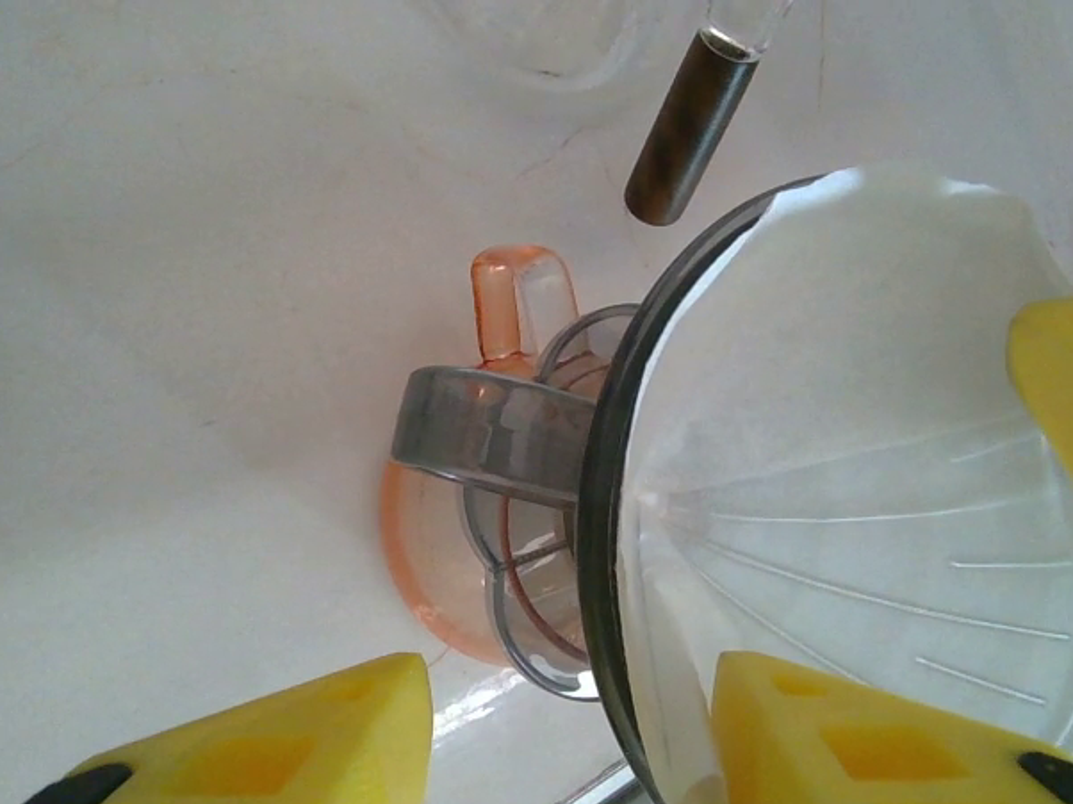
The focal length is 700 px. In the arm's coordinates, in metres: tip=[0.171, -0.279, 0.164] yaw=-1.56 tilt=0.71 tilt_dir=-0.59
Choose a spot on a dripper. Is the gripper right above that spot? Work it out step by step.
Dripper: at (610, 535)
Where the gripper would land: (572, 687)
Offset right in the image ≈ -0.002 m
Offset up in the image ≈ 0.020 m
Image right, in the arm's axes = (cos(yaw), sin(yaw)) = (cos(-1.56), sin(-1.56)) = (0.011, -1.000)
Image up, in the arm's axes = (-sin(yaw), cos(yaw)) = (1.000, 0.011)
Move = offset right · image right + offset up · image up = -0.002 · (0.011, -1.000) + 0.020 · (1.000, 0.011) = (0.020, 0.002) m
New position = tip + move = (0.171, -0.279) + (0.020, 0.002) = (0.191, -0.277) m
Length of the move = √(0.020² + 0.002²) = 0.02010 m
Lined up (within 0.02 m)? 0.02010 ≥ 0.02, so no
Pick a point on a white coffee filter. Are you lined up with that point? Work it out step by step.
White coffee filter: at (863, 303)
Where the gripper would land: (572, 687)
Offset right in the image ≈ 0.047 m
Offset up in the image ≈ 0.056 m
Image right, in the arm's axes = (cos(yaw), sin(yaw)) = (cos(-1.56), sin(-1.56)) = (0.011, -1.000)
Image up, in the arm's axes = (-sin(yaw), cos(yaw)) = (1.000, 0.011)
Move = offset right · image right + offset up · image up = 0.047 · (0.011, -1.000) + 0.056 · (1.000, 0.011) = (0.057, -0.046) m
New position = tip + move = (0.171, -0.279) + (0.057, -0.046) = (0.228, -0.325) m
Length of the move = √(0.057² + (-0.046)²) = 0.073 m
Lined up (within 0.02 m)? 0.073 ≥ 0.02, so no
